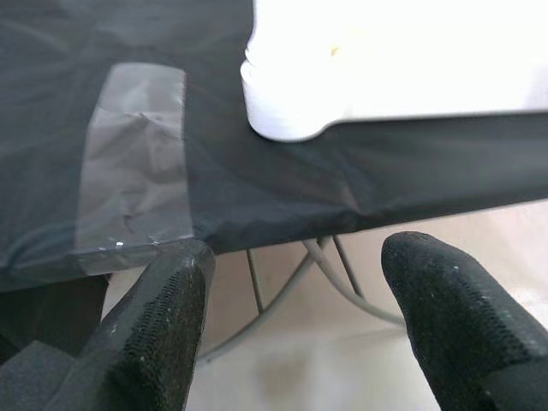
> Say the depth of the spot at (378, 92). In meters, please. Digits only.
0.207
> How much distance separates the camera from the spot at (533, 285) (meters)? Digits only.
0.840
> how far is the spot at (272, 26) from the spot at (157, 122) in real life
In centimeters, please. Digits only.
10.2
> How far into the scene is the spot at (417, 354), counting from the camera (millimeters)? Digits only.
81
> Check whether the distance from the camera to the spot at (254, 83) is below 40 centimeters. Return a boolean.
True
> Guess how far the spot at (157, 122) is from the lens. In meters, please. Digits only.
0.227
